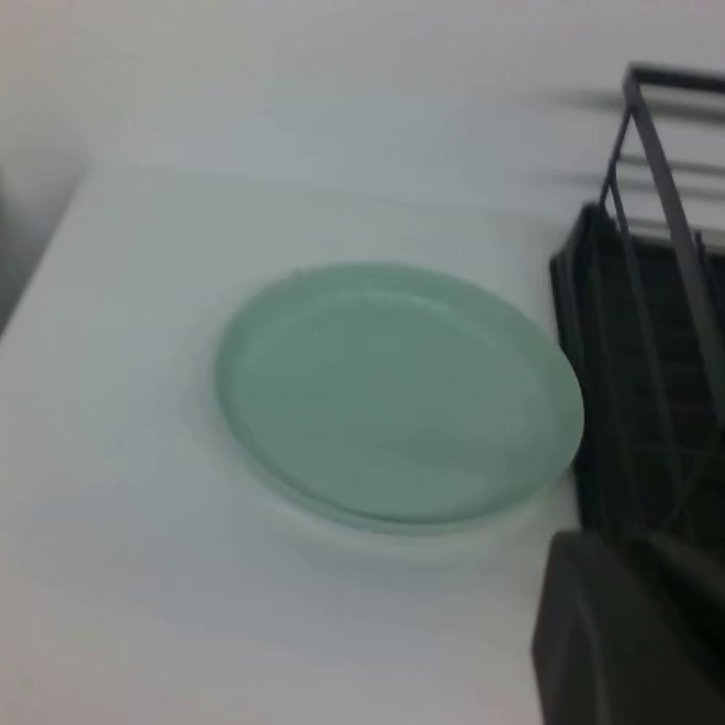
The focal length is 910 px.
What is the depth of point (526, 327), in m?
0.52
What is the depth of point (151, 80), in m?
0.58
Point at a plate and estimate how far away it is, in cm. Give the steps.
Pixel: (396, 393)
Opposite edges: (217, 364), (582, 424)
Span in the image = √((582 - 217)² + (424 - 364)²) = 370 px
Real span ≈ 19.1 cm
Distance = focal length · real span / span in the image = 910 · 19.1 / 370 = 47.0 cm
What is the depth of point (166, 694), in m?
0.36
